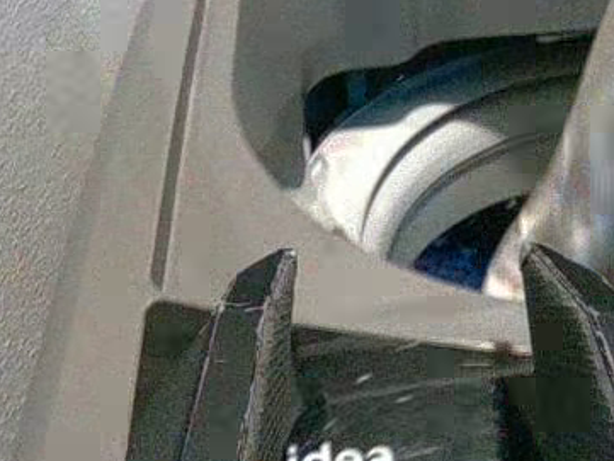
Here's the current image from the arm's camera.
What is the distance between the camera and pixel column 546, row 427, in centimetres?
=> 9.1
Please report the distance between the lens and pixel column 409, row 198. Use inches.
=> 17.2
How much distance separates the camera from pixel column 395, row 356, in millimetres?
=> 116
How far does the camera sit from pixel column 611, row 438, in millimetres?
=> 73
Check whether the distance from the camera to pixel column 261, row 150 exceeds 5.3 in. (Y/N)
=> Y
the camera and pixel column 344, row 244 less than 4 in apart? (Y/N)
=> N
